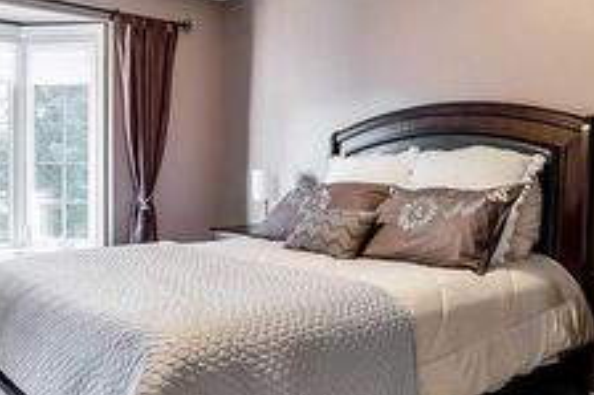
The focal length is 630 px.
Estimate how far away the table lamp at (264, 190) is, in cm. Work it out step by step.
Edge pixels: (261, 168), (260, 220)
True size: about 38.1 cm
Apparent size = sqrt((261 - 260)^2 + (220 - 168)^2) = 52 px
Distance from the camera = focal length * true size / apparent size = 630 * 38.1 / 52 = 461.6 cm
